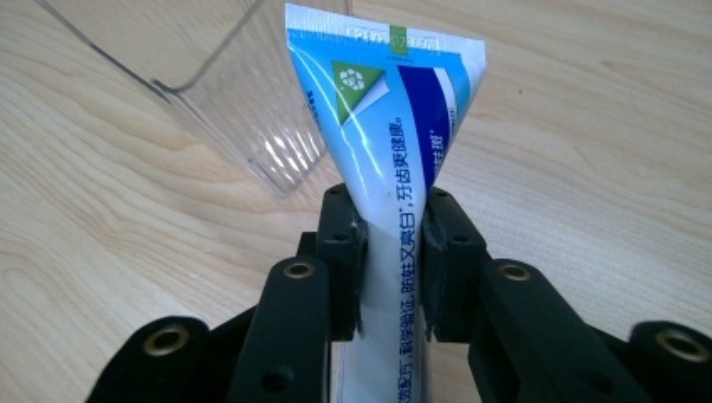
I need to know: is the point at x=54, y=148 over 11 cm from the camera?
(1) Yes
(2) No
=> (1) Yes
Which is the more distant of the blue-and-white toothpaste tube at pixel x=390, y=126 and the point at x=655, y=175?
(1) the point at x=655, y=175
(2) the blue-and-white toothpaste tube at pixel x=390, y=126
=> (1) the point at x=655, y=175
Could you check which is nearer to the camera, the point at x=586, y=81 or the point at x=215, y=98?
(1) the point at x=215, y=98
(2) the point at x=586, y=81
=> (1) the point at x=215, y=98
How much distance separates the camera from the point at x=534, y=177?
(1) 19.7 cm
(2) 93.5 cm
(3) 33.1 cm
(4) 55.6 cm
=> (1) 19.7 cm
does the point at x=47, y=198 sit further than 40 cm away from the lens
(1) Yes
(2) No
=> (2) No
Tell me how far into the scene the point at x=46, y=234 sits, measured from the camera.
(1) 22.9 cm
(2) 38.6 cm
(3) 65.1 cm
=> (1) 22.9 cm
